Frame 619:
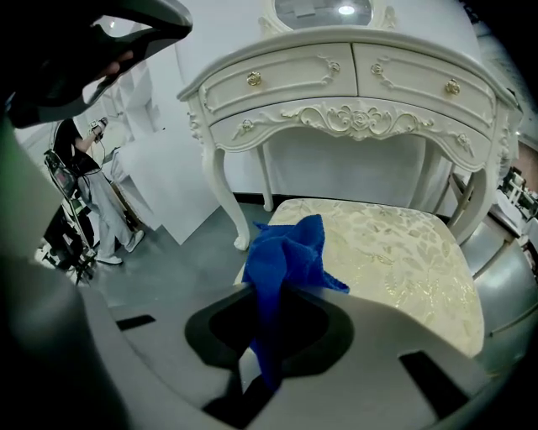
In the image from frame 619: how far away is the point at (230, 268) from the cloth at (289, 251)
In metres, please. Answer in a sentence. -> From the cloth at (289, 251) to the point at (230, 268) it is 0.651 meters.
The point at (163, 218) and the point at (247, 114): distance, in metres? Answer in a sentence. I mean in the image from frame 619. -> distance from the point at (163, 218) to the point at (247, 114) is roughly 0.834 meters
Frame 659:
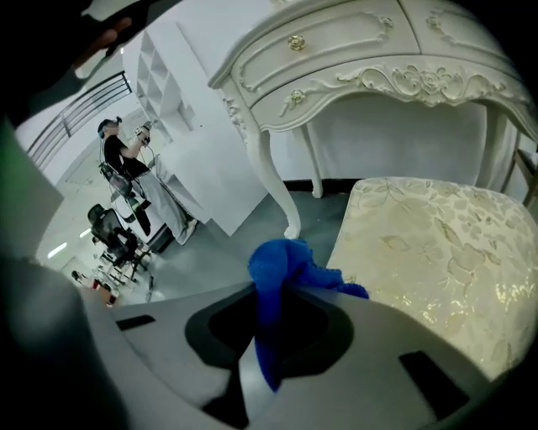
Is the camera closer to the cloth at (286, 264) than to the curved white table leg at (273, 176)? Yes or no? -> Yes.
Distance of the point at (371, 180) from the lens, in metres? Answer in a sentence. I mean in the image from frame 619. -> The point at (371, 180) lies at roughly 0.587 meters from the camera.
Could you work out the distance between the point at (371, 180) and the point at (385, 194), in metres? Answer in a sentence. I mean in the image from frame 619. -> Taking depth into account, the point at (371, 180) and the point at (385, 194) are 0.133 meters apart.
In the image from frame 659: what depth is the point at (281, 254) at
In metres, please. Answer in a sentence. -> The estimated depth of the point at (281, 254) from the camera is 0.101 meters.
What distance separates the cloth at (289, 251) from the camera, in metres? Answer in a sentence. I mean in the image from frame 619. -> The camera sees the cloth at (289, 251) at a depth of 0.104 meters.
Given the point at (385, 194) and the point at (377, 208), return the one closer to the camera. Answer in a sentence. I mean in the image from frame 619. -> Comparing the point at (385, 194) and the point at (377, 208), the smaller distance from the camera belongs to the point at (377, 208).
